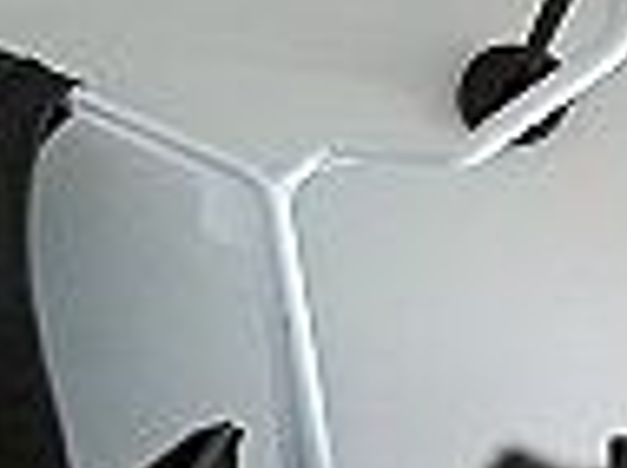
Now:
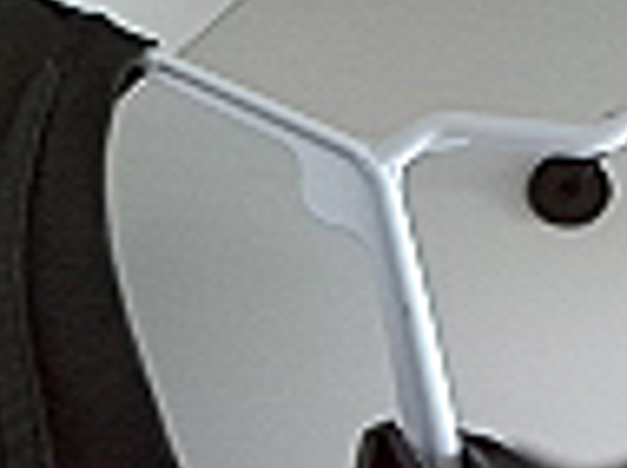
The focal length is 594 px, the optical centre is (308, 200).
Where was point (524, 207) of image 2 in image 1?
[452, 109]
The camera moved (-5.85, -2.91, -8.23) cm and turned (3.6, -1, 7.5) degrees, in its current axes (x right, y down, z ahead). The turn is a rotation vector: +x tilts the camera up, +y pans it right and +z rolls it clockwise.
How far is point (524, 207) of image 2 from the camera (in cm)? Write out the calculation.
Same point in image 1: (452, 109)
Lens distortion: small
With the camera's turn undone = (452, 109) rotated by (-3.6, 1, -7.5) degrees = (451, 128)
Disparity in y = 128 - 207 = -79 px
Pixels from centre = 128 - 200 = -72 px
Depth = (focal length * move down - pixels from centre * move ahead) / disparity = (594 * (-2.91) - (-72) * (-8.23)) / (-79) = (-1728.54 - 592.56) / (-79) = -2321.1 / (-79) = 29.4 cm
